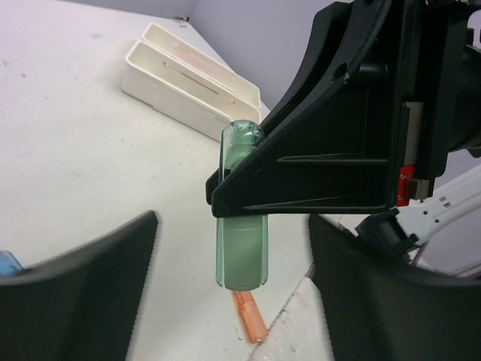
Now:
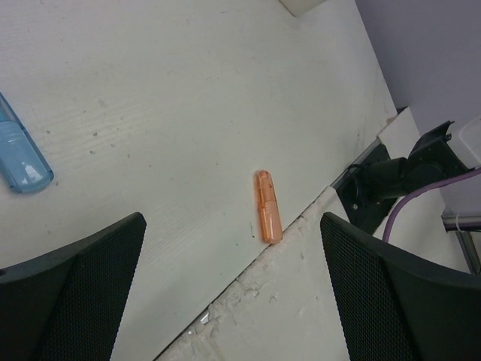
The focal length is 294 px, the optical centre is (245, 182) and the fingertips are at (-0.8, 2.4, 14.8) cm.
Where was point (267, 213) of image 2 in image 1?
[247, 313]
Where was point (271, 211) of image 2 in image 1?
[251, 310]
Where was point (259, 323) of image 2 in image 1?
out of view
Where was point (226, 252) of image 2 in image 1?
[216, 359]
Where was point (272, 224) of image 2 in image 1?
[255, 322]
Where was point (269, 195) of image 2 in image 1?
[246, 296]
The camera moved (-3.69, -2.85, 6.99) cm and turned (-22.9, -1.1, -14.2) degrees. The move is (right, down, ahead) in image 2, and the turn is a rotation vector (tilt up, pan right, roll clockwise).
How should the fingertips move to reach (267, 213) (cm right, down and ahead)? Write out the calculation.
In image 1: (247, 313)
Lens distortion: small
Corrected for the turn = (247, 313) rotated by (22.9, 1.1, 14.2) degrees = (237, 186)
Parallax in x = 237 − 267 = -30 px
Pixels from centre = 237 − 245 = -8 px
Depth = (focal length × move right − pixels from centre × move ahead) / parallax = (294 × (-3.69) − (-8) × 6.99) / (-30) = (-1084.86 − (-55.92)) / (-30) = -1028.94 / (-30) = 34.3 cm
Right of the camera = (x − centre x) × depth / focal length = (267 − 245) × 34.3 / 294 = 2.6 cm
Down from the camera = (y − centre y) × depth / focal length = (213 − 182) × 34.3 / 294 = 3.6 cm
Offset = (right, down, depth) − fingertips = (2.6, 3.6, 34.3) − (-0.8, 2.4, 14.8) = (3.4, 1.2, 19.5) cm
Would the fingertips close on that exact spot? no
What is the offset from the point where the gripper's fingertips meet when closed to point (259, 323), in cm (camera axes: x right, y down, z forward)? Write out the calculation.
In image 1: out of view, so can't triangulate
Depth by eye ≈ 31.0 cm
Right of the camera = (x − centre x) × depth / focal length = (259 − 245) × 31.0 / 294 = 1.5 cm
Down from the camera = (y − centre y) × depth / focal length = (323 − 182) × 31.0 / 294 = 14.9 cm
Offset = (right, down, depth) − fingertips = (1.5, 14.9, 31.0) − (-0.8, 2.4, 14.8) = (2.3, 12.5, 16.2) cm
Would the fingertips close on that exact spot? no
